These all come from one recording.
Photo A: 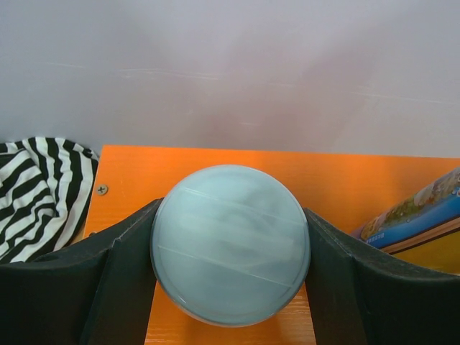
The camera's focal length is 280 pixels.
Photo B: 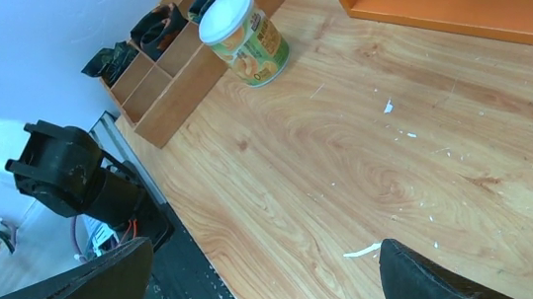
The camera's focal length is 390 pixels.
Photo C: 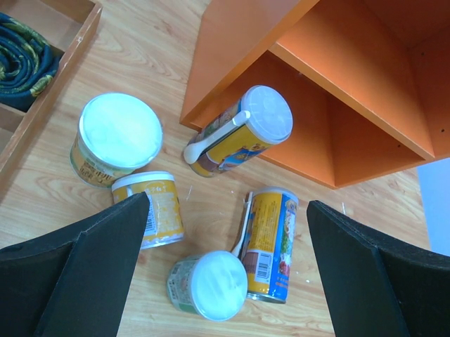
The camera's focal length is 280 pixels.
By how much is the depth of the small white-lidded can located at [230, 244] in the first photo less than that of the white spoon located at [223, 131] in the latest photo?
18.8 centimeters
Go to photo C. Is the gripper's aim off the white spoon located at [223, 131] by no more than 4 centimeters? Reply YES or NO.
NO
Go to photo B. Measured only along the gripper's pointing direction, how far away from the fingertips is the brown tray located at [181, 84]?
About 37.6 centimeters
